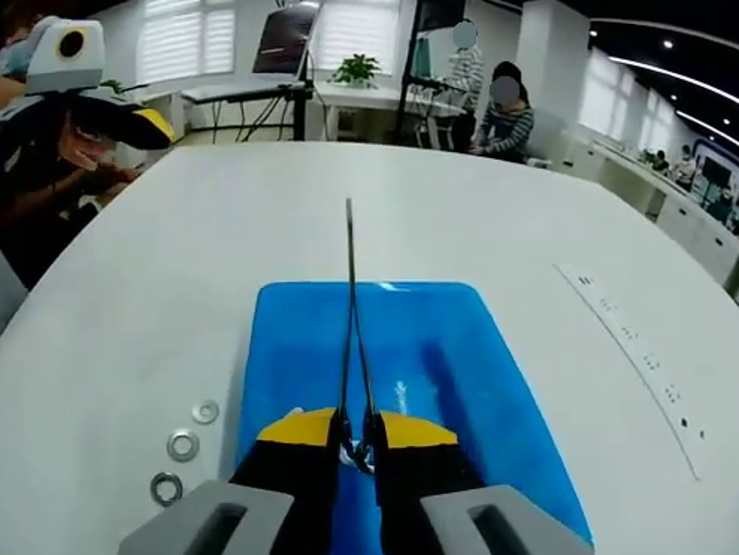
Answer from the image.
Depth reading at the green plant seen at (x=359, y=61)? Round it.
Roughly 2.4 meters.
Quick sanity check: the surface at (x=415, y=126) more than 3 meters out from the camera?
Nope.
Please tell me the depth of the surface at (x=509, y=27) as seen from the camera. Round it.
Approximately 3.0 meters.
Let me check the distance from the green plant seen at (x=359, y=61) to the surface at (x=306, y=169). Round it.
My estimate is 2.6 meters.
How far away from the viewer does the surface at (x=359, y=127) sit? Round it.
2.9 meters from the camera.
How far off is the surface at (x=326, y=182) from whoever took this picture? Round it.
Estimated at 0.4 meters.
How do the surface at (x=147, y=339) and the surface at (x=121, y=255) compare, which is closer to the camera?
The surface at (x=147, y=339) is nearer.
